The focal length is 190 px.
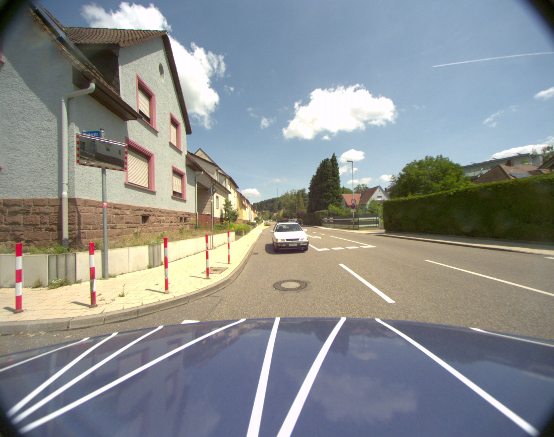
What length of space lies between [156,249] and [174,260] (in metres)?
0.91

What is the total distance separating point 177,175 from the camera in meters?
11.6

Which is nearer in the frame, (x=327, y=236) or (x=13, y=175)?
(x=13, y=175)

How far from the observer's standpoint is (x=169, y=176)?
10228 mm

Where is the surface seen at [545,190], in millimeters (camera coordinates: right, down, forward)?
(10284, -1161, 7486)

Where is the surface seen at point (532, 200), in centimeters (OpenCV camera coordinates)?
(1018, -82, 779)

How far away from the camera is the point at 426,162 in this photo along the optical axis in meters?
49.1

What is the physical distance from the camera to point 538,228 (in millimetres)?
7736

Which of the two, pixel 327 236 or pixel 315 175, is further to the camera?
pixel 315 175

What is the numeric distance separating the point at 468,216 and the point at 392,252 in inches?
210

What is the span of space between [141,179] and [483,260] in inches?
521

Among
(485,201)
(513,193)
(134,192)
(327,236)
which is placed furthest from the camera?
(327,236)

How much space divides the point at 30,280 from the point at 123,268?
1.56 meters

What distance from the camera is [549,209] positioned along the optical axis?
7.38 m

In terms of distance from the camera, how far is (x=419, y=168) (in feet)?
161

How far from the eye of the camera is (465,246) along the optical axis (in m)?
8.85

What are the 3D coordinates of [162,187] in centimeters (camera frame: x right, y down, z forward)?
(-564, -163, 947)

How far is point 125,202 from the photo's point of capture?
7.09 meters

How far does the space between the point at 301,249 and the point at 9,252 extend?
31.4 ft

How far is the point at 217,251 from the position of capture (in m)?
10.0

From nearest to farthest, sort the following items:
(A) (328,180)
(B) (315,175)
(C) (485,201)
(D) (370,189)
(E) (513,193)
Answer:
1. (E) (513,193)
2. (C) (485,201)
3. (A) (328,180)
4. (B) (315,175)
5. (D) (370,189)

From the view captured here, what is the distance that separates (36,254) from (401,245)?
13653 mm

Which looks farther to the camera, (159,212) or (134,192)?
(159,212)
